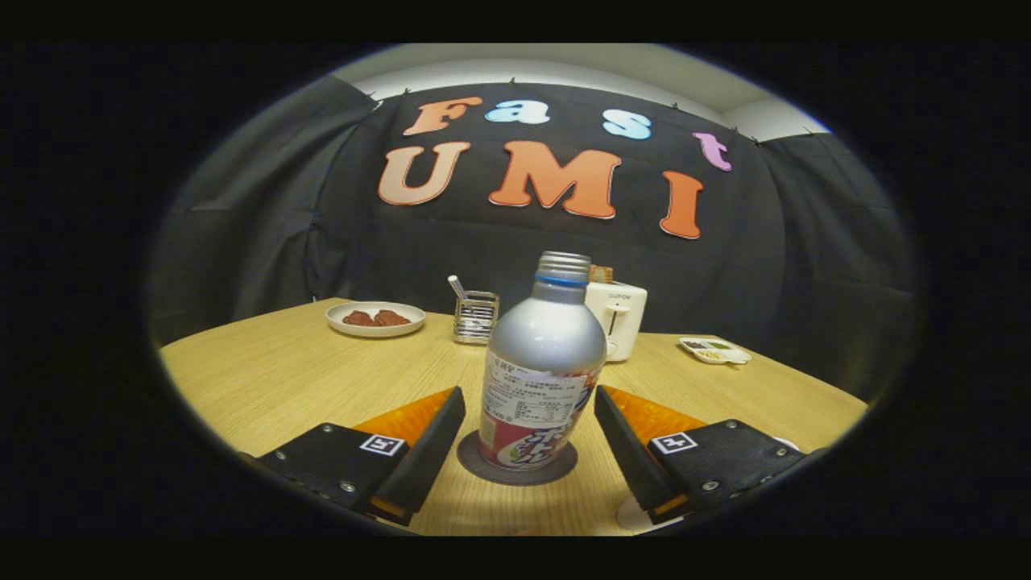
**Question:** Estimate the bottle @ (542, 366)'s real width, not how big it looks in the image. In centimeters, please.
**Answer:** Roughly 6.5 centimeters.

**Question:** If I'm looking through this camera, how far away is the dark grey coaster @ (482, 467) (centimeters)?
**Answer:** Roughly 16.4 centimeters.

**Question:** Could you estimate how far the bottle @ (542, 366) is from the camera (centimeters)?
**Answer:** Roughly 12.9 centimeters.

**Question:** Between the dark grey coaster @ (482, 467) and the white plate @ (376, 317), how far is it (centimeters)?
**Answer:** Roughly 42.6 centimeters.

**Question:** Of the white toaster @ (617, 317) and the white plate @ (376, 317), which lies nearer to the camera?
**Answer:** The white toaster.

